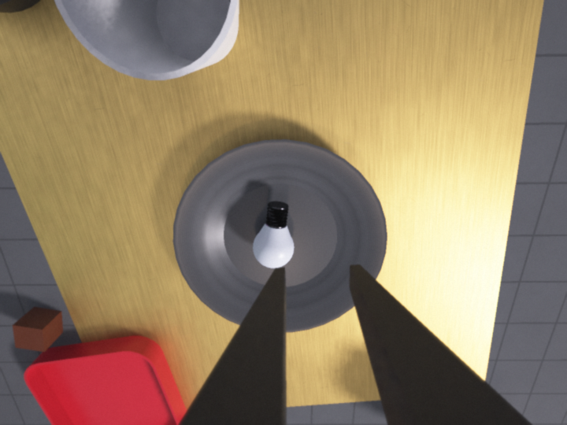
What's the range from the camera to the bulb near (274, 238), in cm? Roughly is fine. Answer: 24 cm.
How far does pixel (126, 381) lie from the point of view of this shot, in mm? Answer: 334 mm.
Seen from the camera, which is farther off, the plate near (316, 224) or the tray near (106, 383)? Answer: The tray.
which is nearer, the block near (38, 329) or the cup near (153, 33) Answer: The cup.
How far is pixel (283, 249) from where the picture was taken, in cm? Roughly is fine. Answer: 24 cm.
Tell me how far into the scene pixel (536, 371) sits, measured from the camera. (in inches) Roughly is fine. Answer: 13 in.
